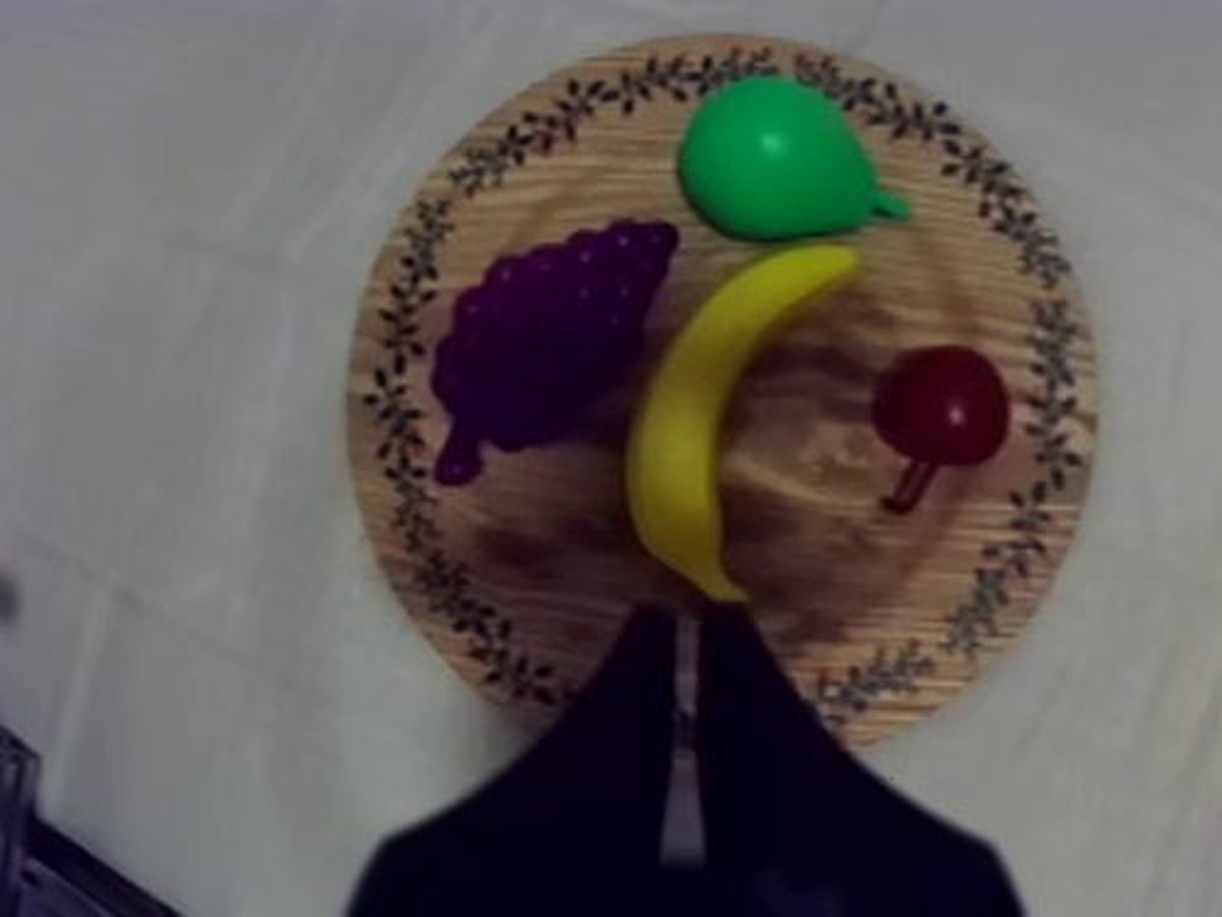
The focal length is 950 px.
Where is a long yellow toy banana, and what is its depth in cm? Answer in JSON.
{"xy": [771, 291], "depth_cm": 34.6}
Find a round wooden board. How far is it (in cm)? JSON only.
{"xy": [896, 596], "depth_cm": 36.5}
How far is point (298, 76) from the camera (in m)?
0.40
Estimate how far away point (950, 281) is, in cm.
37.5
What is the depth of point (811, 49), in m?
0.38
